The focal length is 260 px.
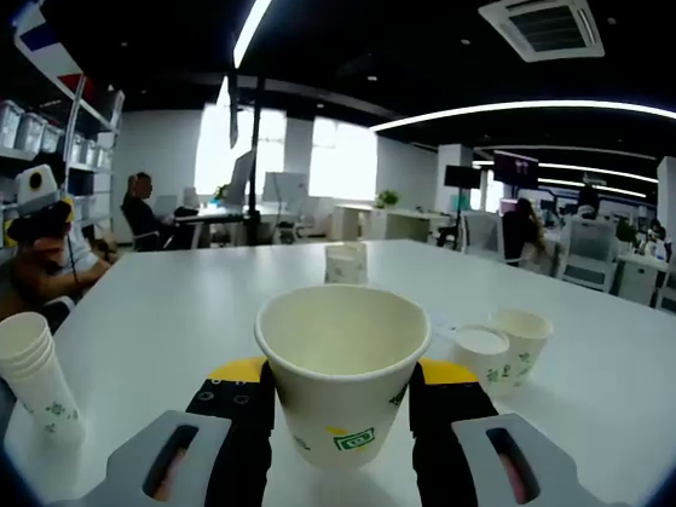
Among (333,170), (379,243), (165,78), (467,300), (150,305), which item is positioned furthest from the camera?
(333,170)

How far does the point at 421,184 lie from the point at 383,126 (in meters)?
2.145

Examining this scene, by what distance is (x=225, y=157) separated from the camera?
14.117 ft

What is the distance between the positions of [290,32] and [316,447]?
3435 mm

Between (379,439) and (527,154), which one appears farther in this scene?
(527,154)

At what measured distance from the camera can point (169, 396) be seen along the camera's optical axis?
0.184 metres

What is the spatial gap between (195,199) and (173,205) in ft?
4.513

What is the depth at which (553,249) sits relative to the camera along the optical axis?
6.103ft

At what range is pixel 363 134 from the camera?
5622mm

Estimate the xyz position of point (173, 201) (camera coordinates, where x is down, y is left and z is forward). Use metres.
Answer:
(-0.851, 2.756, 3.597)

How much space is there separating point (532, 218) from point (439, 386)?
268.3 centimetres

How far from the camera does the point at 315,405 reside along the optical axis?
0.276 feet

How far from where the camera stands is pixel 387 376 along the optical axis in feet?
0.259

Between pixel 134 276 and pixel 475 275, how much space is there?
883 millimetres

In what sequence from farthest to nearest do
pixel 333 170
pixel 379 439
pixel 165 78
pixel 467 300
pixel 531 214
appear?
pixel 333 170 → pixel 165 78 → pixel 531 214 → pixel 467 300 → pixel 379 439

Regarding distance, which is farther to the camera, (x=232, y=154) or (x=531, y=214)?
(x=232, y=154)

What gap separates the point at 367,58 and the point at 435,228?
3.271 metres

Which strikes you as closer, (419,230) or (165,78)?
(165,78)

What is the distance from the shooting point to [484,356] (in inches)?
6.24

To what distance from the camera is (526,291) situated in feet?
1.683

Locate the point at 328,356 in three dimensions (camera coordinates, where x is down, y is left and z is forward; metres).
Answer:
(0.059, 0.005, 0.138)

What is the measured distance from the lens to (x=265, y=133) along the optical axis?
448.6 cm

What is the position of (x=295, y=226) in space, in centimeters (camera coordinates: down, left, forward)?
(-28.1, 44.6, 267.8)
